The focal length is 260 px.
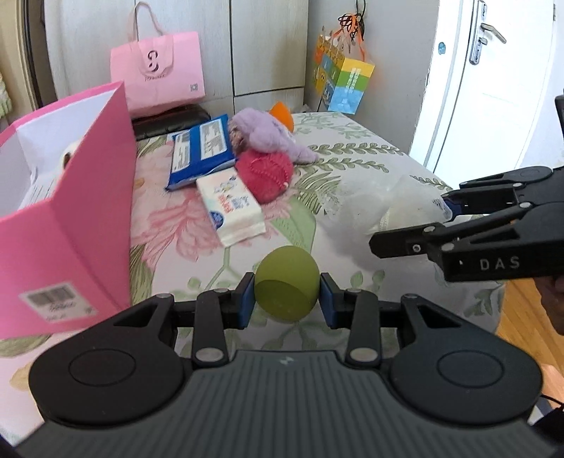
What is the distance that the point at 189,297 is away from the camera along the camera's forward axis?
176mm

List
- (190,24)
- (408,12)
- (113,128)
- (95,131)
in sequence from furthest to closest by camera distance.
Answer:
(190,24) > (408,12) > (113,128) > (95,131)

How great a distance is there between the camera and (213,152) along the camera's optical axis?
277 millimetres

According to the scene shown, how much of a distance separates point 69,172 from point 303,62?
1.16 metres

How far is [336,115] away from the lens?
0.47 meters

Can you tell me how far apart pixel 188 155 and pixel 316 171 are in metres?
0.15

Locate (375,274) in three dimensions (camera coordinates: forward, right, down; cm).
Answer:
(19.7, 7.2, 4.5)

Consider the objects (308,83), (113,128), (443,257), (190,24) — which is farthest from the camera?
(308,83)

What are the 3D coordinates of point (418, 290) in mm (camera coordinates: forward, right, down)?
(184, 107, 58)

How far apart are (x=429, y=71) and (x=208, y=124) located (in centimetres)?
57.9

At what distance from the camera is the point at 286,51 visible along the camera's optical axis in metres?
0.96

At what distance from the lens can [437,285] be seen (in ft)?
0.61

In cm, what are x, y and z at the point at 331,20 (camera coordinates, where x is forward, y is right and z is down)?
(80.1, 18.4, -76.9)

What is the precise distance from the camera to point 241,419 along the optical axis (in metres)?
0.04

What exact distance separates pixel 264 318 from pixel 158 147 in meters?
0.30

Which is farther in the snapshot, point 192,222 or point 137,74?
point 137,74

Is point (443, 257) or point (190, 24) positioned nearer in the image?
point (443, 257)

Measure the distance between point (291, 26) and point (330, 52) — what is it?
32.8 cm

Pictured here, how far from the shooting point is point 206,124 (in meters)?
0.33

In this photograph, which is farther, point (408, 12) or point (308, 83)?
point (308, 83)

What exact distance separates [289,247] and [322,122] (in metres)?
0.34

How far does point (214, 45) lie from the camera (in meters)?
0.81

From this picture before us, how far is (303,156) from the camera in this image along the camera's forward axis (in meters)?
0.30
